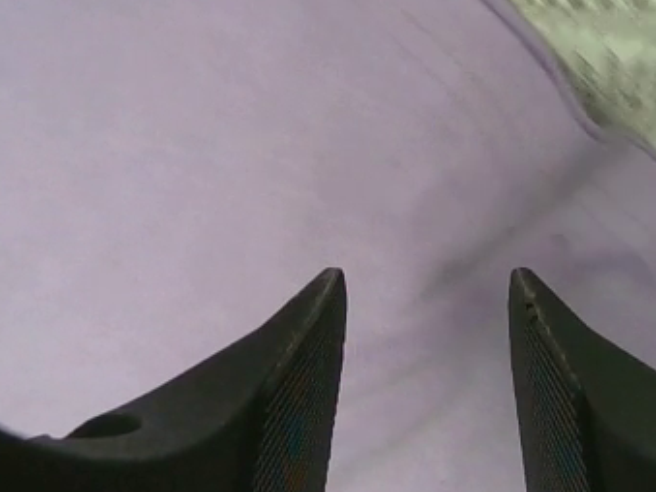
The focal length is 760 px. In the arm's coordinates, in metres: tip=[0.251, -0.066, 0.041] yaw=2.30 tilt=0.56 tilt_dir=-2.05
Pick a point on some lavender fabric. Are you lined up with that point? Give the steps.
Lavender fabric: pixel (153, 62)
Spot straight below the gripper: (460, 215)
Gap right in the image ~ -0.078 m
Gap up in the image ~ 0.033 m
Image right, in the arm's axes = (cos(yaw), sin(yaw)) = (cos(2.30), sin(2.30)) = (-0.666, 0.746)
Image up, in the arm's axes = (-sin(yaw), cos(yaw)) = (-0.746, -0.666)
Move = gap right * image right + gap up * image up = -0.078 * (-0.666, 0.746) + 0.033 * (-0.746, -0.666) = (0.027, -0.080) m
Goal = tip + move = (0.251, -0.066) + (0.027, -0.080) = (0.278, -0.146) m
Distance to move = sqrt(0.027**2 + (-0.080)**2) = 0.084 m
Lined up (within 0.02 m)? 0.084 >= 0.02, so no
